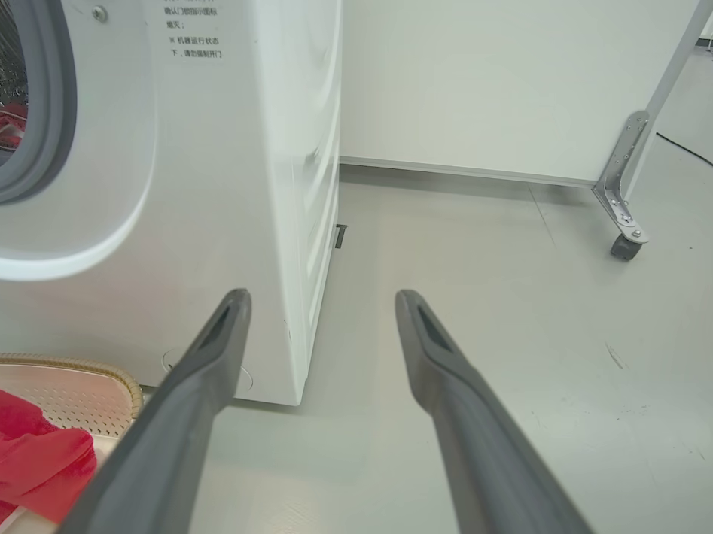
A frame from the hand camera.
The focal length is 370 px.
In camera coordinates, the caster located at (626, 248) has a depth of 738 mm.
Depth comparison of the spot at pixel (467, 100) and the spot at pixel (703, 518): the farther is the spot at pixel (467, 100).
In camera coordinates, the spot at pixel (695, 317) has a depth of 657 mm.
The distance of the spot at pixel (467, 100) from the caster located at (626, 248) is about 400 mm.
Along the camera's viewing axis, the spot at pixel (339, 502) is 401 mm out.
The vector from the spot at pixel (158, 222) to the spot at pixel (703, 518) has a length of 634 mm.
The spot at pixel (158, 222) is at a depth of 255 mm.
